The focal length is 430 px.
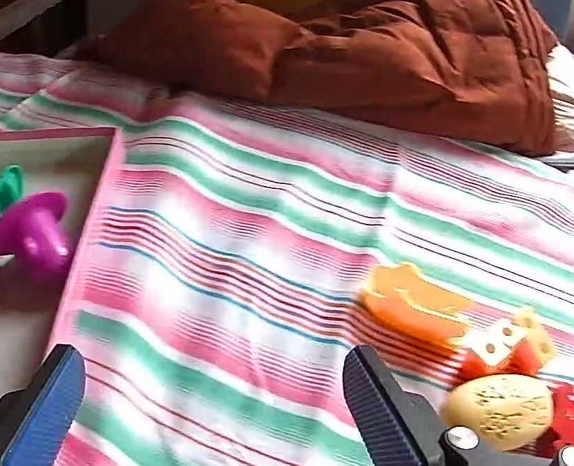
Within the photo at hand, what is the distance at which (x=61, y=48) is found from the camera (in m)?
0.97

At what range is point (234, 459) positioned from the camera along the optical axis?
17.9 centimetres

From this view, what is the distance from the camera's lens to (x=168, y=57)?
374 mm

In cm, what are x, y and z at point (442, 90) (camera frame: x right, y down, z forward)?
(14.8, -12.9, 36.7)

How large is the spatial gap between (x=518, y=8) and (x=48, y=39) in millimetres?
1105

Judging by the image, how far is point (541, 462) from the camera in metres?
0.07

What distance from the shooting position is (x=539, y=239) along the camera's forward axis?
1.046 feet

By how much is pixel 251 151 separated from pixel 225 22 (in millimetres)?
128

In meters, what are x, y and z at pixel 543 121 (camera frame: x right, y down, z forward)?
(0.290, -0.120, 0.406)

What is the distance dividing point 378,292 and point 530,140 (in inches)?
11.93

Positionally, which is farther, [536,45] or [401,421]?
[536,45]

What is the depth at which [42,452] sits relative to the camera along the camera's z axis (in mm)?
74

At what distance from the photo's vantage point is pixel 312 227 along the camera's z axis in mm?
292

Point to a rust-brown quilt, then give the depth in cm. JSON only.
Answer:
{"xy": [398, 52], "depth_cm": 36.5}

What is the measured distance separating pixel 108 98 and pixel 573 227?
0.46 meters

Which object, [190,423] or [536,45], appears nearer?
[190,423]

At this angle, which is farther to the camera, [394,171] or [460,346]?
[394,171]

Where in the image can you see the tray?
(83, 231)

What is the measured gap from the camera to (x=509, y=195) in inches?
13.72
